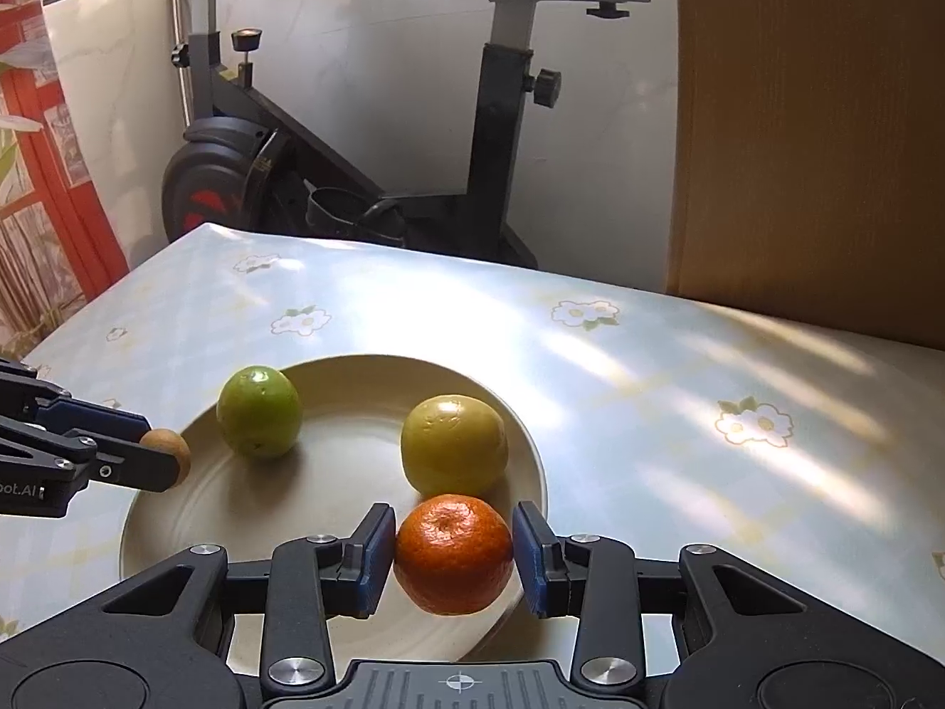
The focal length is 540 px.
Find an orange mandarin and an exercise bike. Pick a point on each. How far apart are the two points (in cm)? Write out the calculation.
Orange mandarin: pixel (454, 554), depth ≈ 12.4 cm
Exercise bike: pixel (318, 151), depth ≈ 85.2 cm
Gap in the image plane ≈ 53.3 cm
Depth gap = 85.2 - 12.4 = 72.8 cm
Straight-line distance = √(gap in the image plane² + depth gap²) = √(53.3² + 72.8²) = 90.2 cm
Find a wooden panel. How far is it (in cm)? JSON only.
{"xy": [835, 106], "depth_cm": 25.4}
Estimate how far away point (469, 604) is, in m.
0.129
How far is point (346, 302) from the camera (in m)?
0.417
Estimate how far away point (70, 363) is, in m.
0.410
